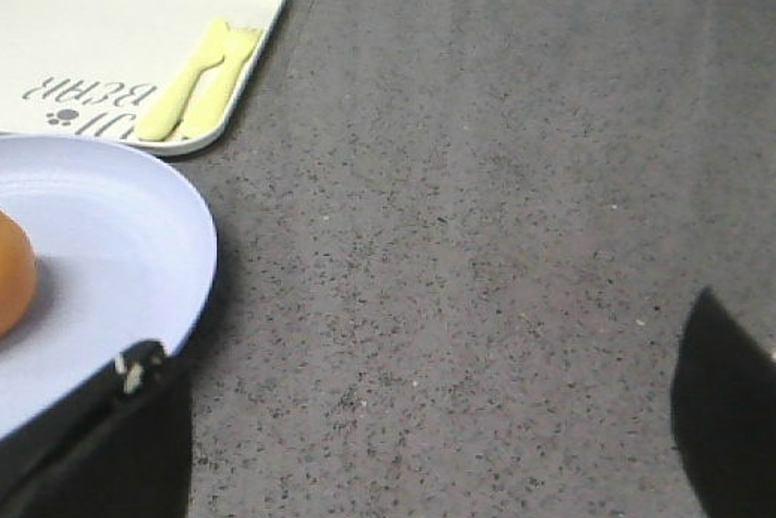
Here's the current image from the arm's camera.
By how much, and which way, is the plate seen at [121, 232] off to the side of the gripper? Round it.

16 cm to the left

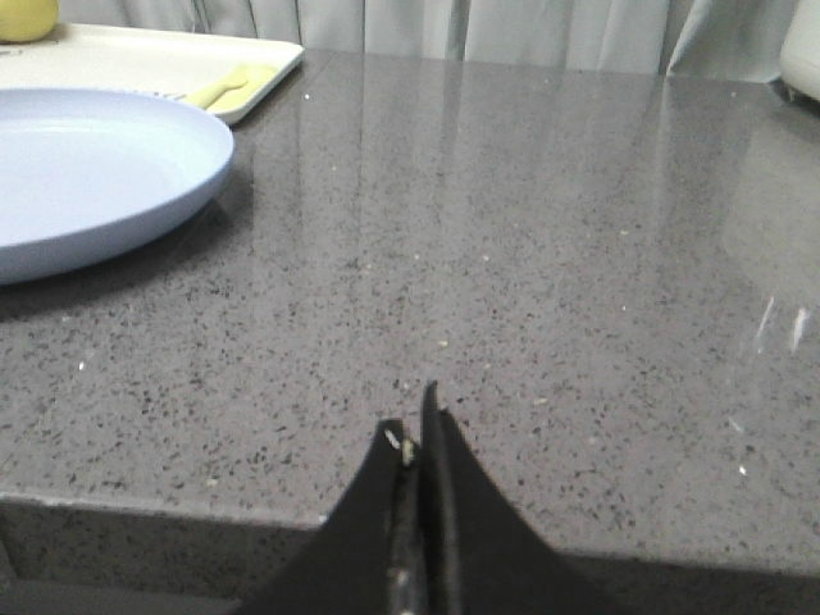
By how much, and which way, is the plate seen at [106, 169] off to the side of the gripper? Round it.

18 cm to the left

